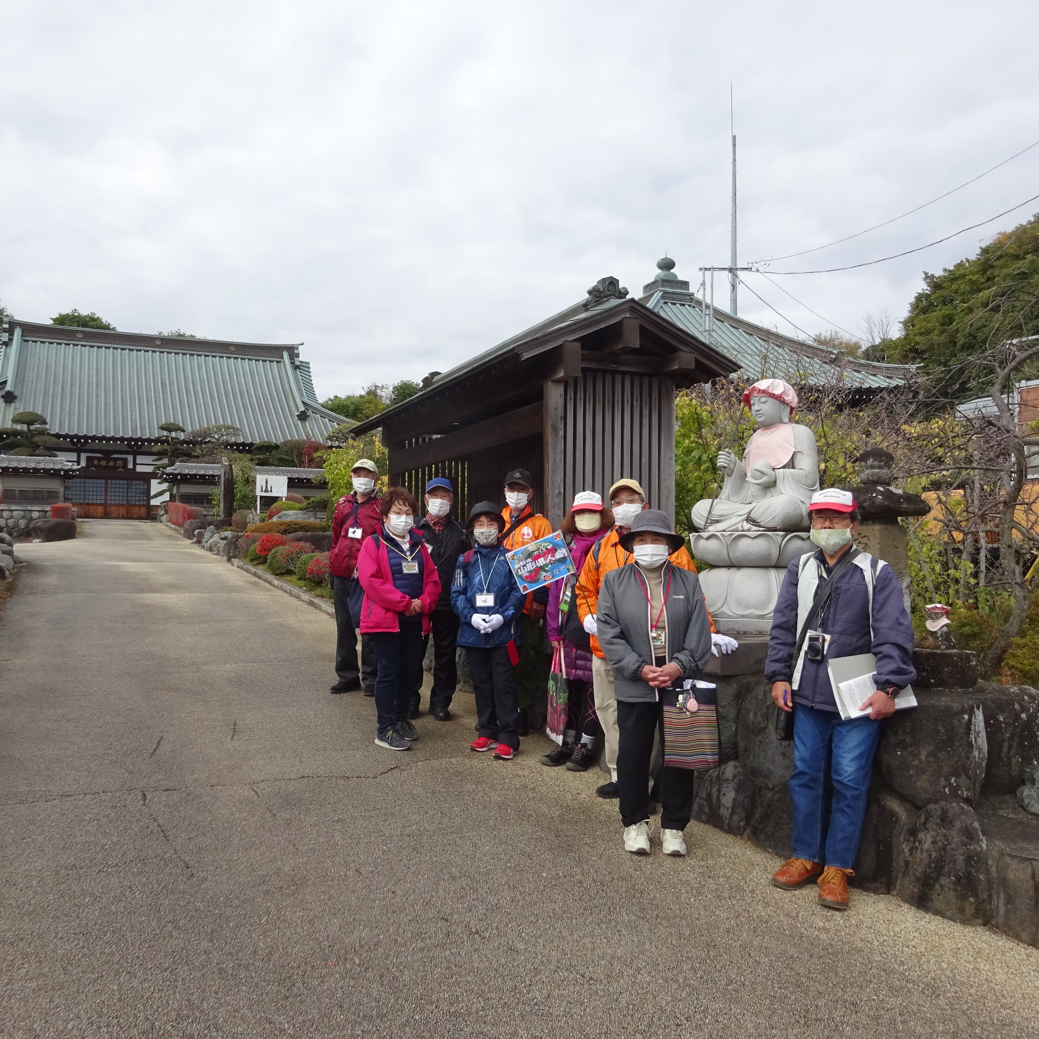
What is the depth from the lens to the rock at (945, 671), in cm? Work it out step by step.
Opposite edges: (914, 667), (977, 668)
Real span parallel to the image plane ≈ 29.2 cm
Span in pixels = sqrt((977 - 914)^2 + (668 - 667)^2) = 63 px
Focal length ≈ 870 px
Depth = focal length * real span / span in pixels = 870 * 29.2 / 63 = 403.2 cm
